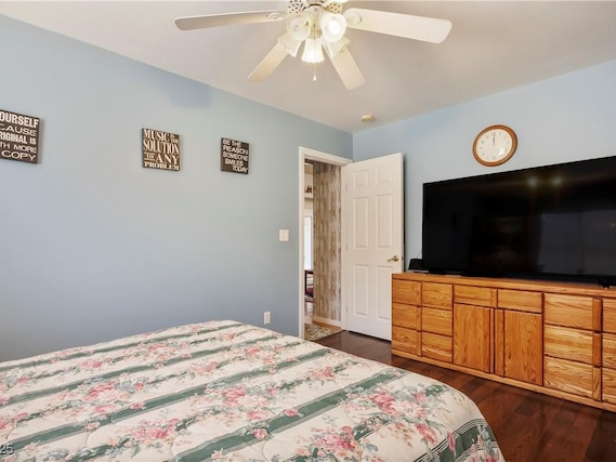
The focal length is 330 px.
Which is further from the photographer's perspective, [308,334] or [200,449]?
[308,334]

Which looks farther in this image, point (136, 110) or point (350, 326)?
point (350, 326)

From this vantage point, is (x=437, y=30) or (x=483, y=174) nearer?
(x=437, y=30)

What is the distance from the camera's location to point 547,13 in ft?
6.45

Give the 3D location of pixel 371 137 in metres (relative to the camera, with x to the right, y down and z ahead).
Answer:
(0.78, -1.14, 4.03)

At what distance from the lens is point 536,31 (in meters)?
2.14

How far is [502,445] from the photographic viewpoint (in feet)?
5.97

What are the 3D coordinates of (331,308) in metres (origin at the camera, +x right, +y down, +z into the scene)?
(0.32, 1.07, 4.50)

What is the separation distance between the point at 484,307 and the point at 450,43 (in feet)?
6.52

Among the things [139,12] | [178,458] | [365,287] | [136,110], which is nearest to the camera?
[178,458]

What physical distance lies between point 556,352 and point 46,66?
3.93 meters

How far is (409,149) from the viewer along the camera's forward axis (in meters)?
3.70

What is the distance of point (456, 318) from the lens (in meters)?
2.84

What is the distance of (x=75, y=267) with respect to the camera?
213 centimetres

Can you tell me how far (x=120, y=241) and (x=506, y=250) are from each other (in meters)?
3.04

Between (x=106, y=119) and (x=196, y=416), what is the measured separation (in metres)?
2.19

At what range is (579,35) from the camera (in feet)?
7.20

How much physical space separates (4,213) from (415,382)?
2.37 m

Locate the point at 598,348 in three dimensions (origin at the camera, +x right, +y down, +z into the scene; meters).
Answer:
(1.90, 0.77, 2.20)

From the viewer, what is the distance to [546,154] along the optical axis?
9.28 feet

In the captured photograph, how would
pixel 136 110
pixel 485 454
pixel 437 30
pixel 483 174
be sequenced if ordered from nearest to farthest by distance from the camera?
pixel 485 454 < pixel 437 30 < pixel 136 110 < pixel 483 174

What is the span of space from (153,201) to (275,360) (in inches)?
68.3

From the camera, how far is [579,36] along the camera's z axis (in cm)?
220
